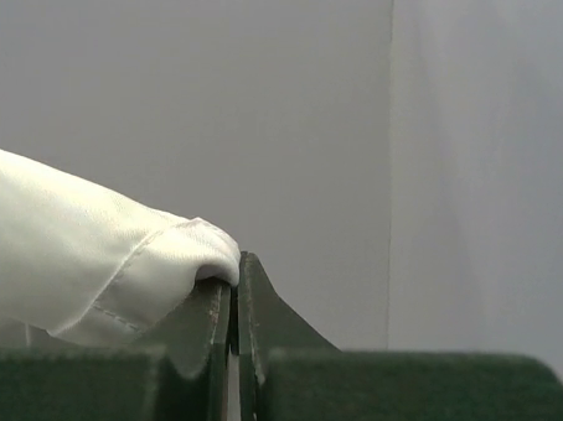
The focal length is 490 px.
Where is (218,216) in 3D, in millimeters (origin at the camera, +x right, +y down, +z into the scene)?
(-93, 8, 713)

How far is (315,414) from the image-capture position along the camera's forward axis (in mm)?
32

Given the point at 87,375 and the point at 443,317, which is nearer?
the point at 87,375

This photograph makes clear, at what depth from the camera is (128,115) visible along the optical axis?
2.090ft

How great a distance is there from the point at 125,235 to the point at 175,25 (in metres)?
0.575

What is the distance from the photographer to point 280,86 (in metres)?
0.676

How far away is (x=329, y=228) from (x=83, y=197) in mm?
670

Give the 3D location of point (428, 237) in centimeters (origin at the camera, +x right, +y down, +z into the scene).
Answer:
(20.4, 3.7, 70.2)

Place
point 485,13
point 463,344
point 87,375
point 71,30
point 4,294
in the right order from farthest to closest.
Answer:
point 463,344 > point 71,30 > point 485,13 > point 4,294 > point 87,375

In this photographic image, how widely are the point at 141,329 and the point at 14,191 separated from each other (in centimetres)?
4.4

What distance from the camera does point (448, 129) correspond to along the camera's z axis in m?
0.624

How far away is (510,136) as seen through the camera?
0.525 m

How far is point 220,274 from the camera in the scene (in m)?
0.117

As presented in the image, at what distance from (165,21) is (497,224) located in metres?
0.471

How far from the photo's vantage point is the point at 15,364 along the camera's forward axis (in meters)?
0.032

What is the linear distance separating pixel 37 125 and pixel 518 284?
607mm

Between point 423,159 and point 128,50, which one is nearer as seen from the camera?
point 128,50

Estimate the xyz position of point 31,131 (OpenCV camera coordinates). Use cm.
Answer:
(-32.9, -10.4, 61.2)

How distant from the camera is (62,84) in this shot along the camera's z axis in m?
0.605

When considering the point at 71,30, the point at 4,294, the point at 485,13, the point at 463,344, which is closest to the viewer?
the point at 4,294

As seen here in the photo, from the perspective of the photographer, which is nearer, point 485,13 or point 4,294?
point 4,294

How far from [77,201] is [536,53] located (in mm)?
490

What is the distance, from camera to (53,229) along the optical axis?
0.106 m
